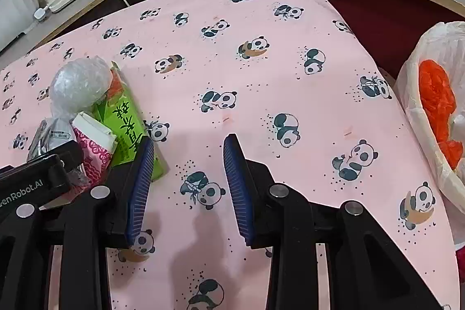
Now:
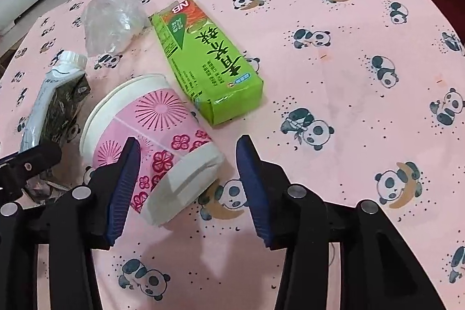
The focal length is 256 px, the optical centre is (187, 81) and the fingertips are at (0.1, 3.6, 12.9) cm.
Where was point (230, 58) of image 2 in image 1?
[135, 134]
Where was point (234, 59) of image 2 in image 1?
[137, 135]
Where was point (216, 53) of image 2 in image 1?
[126, 128]
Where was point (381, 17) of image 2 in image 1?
[294, 69]
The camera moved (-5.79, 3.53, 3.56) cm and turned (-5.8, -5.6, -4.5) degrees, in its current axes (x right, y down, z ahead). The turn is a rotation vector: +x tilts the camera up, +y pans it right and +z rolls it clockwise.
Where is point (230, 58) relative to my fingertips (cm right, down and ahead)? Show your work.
In image 1: (135, 134)
Lens distortion: small
With the camera's turn undone = (135, 134) rotated by (5.8, 5.6, 4.5) degrees = (158, 104)
Shift in x = 158 - 230 = -72 px
Pixels from centre = 158 - 187 = -29 px
Depth = (focal length · move right - pixels from centre · move ahead) / shift = (256 · (-5.79) - (-29) · 3.56) / (-72) = (-1482.24 - (-103.24)) / (-72) = -1379 / (-72) = 19.2 cm
Right of the camera = (x - centre x) · depth / focal length = (230 - 187) · 19.2 / 256 = 3.2 cm
Down from the camera = (y - centre y) · depth / focal length = (58 - 81) · 19.2 / 256 = -1.7 cm
From the fingertips = (right, down, depth) - fingertips = (3.2, -1.7, 19.2) - (0.1, 3.6, 12.9) = (3.1, -5.3, 6.3) cm
Between the fingers? no
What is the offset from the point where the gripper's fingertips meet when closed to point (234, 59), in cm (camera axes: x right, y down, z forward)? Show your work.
In image 1: (137, 135)
Lens distortion: small
With the camera's turn undone = (137, 135) rotated by (5.8, 5.6, 4.5) degrees = (160, 105)
Shift in x = 160 - 234 = -74 px
Pixels from centre = 160 - 187 = -27 px
Depth = (focal length · move right - pixels from centre · move ahead) / shift = (256 · (-5.79) - (-27) · 3.56) / (-74) = (-1482.24 - (-96.12)) / (-74) = -1386.12 / (-74) = 18.7 cm
Right of the camera = (x - centre x) · depth / focal length = (234 - 187) · 18.7 / 256 = 3.4 cm
Down from the camera = (y - centre y) · depth / focal length = (59 - 81) · 18.7 / 256 = -1.6 cm
From the fingertips = (right, down, depth) - fingertips = (3.4, -1.6, 18.7) - (0.1, 3.6, 12.9) = (3.3, -5.2, 5.8) cm
Between the fingers? no
